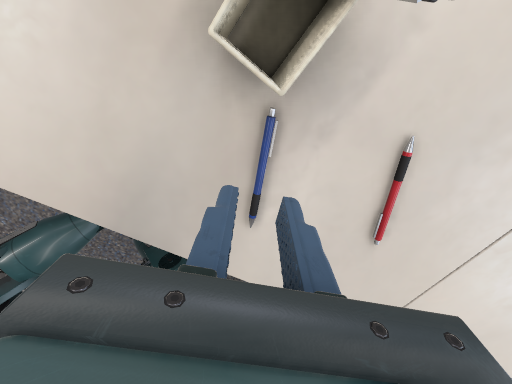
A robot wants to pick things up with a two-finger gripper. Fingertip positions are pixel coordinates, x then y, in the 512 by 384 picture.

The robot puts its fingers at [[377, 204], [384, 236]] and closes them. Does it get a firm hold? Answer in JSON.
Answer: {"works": false, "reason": "slips"}

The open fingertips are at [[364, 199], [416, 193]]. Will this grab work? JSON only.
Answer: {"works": true}

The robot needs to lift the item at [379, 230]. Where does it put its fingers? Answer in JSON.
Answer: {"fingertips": [[377, 195], [403, 195]]}

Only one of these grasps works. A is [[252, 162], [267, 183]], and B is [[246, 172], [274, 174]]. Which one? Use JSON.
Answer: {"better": "B", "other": "slips"}

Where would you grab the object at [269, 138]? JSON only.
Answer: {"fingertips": [[245, 171], [274, 175]]}

